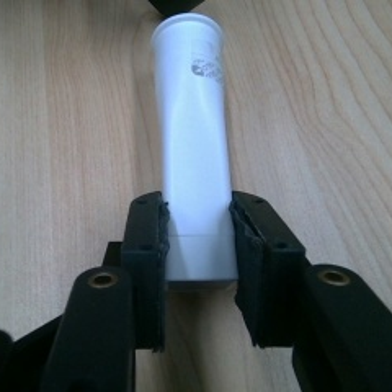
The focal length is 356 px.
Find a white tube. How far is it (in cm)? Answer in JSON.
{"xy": [193, 155], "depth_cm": 9.2}
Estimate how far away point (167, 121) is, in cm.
9.6
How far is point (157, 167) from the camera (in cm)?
12.3
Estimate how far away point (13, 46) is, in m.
0.144
